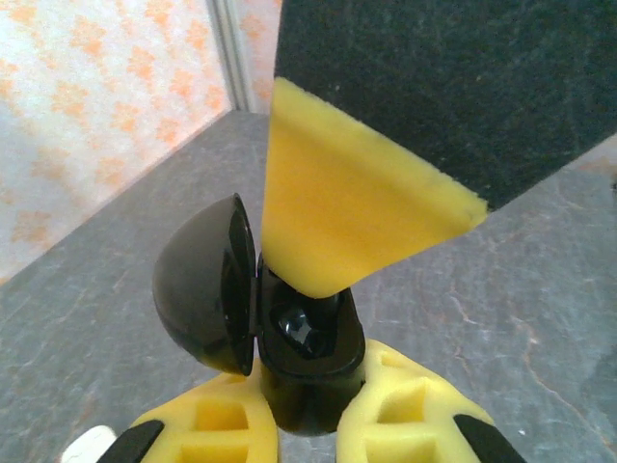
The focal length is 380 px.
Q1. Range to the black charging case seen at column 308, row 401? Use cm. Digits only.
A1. 7.0

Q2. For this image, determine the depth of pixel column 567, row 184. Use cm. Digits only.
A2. 55.4

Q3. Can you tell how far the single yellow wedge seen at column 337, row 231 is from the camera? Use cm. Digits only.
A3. 6.0

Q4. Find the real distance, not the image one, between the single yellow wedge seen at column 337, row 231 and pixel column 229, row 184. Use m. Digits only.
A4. 0.589

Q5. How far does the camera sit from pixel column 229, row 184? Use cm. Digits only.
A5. 62.9

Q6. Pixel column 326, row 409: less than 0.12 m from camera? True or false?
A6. True.

